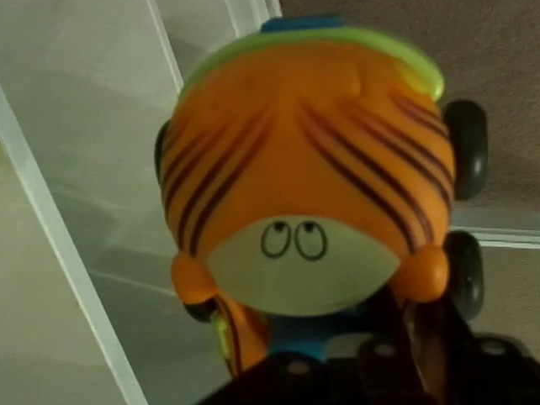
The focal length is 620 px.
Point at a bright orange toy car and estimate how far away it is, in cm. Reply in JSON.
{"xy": [316, 163], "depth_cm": 14.0}
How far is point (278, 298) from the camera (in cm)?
14.6
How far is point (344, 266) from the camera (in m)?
0.142
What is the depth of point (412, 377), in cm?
11.8
